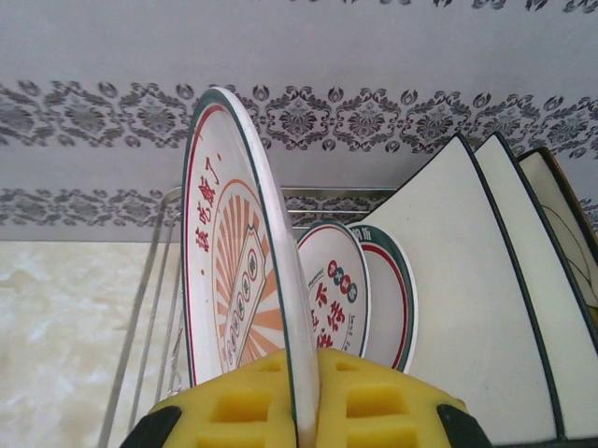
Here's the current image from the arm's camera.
Find the distance between the round white plate seen at 232,271 and the camera.
Answer: Around 16.8 cm
Check whether pixel 515,293 lies at a greater depth than pixel 129,431. Return a boolean.
Answer: False
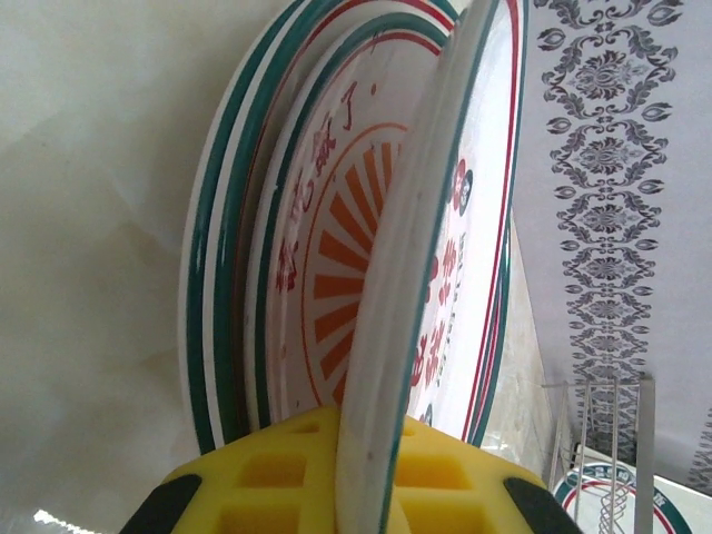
Find the distance between the round plate seen at 417,257 and the camera.
Answer: Around 5.9 cm
Check whether pixel 493,416 lies at a greater depth than pixel 570,418. Return a boolean.
Answer: False
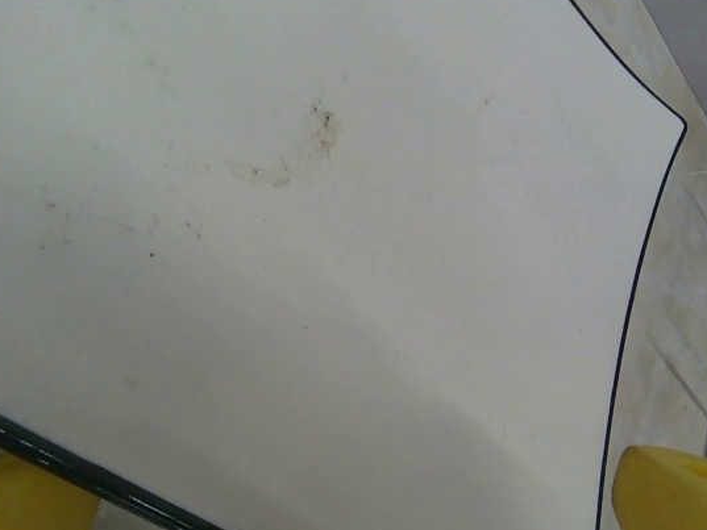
Find the distance between pixel 648,34 and the camera.
Answer: Around 30.3 cm
Check whether pixel 17,499 lies at a greater depth than pixel 524,438. Return a boolean.
Answer: False
